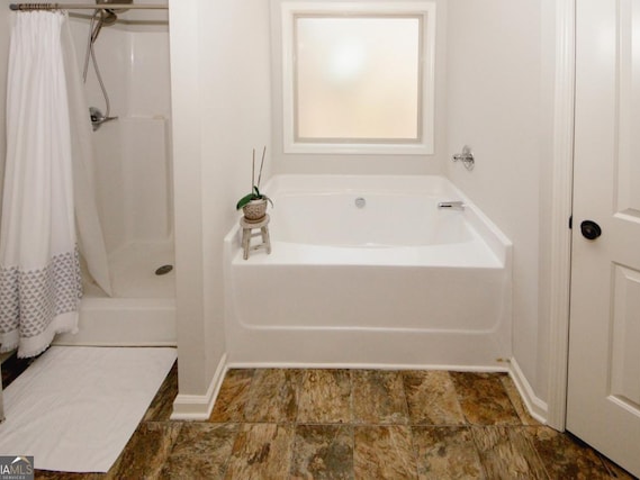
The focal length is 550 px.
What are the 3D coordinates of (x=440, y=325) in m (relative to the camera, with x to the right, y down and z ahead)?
(0.54, 0.38, 2.47)

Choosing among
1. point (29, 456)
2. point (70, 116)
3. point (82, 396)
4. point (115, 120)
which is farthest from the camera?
point (115, 120)

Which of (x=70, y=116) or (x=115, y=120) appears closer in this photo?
(x=70, y=116)

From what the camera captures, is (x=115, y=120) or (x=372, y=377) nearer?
(x=372, y=377)

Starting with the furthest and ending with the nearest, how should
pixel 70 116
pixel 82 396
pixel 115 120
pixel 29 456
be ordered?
pixel 115 120, pixel 70 116, pixel 82 396, pixel 29 456

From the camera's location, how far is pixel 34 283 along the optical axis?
2.43 m

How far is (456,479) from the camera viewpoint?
174 cm

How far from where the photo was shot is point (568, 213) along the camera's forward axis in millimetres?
1859

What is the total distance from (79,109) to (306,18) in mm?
1880

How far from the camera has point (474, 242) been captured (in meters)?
2.75

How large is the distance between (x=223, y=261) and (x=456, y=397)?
113 centimetres

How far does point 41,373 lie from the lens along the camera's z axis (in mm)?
2441

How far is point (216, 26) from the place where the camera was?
2242 mm

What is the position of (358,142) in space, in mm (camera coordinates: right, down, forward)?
(282, -720, 4058)

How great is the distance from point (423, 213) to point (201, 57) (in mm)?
2168

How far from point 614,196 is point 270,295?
143cm

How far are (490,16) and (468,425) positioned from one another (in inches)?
76.9

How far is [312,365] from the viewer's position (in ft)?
8.25

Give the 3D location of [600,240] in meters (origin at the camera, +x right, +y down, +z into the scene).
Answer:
(0.89, 0.00, 1.76)

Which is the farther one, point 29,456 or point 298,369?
point 298,369

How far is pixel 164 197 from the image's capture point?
385 centimetres

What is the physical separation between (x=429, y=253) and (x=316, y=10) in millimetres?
2181

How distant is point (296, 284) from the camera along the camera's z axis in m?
2.48
